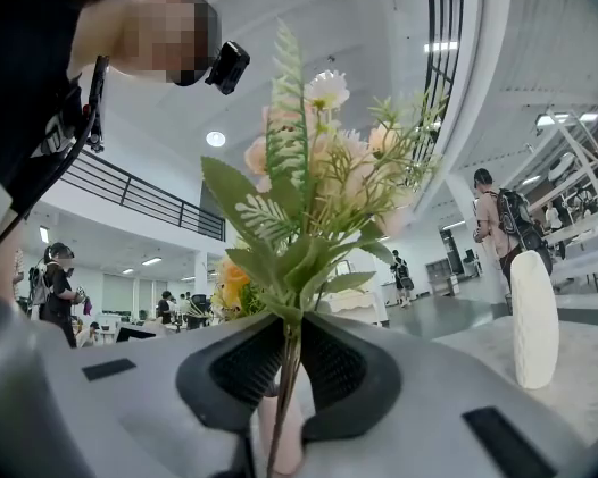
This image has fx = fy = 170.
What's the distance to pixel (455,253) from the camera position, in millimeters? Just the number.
3813
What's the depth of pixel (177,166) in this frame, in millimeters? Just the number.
3590
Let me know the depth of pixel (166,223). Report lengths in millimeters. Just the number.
3073
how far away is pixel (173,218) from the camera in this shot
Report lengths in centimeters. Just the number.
327.1
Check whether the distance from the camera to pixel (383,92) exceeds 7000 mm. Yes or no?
no
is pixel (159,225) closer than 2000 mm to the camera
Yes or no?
no
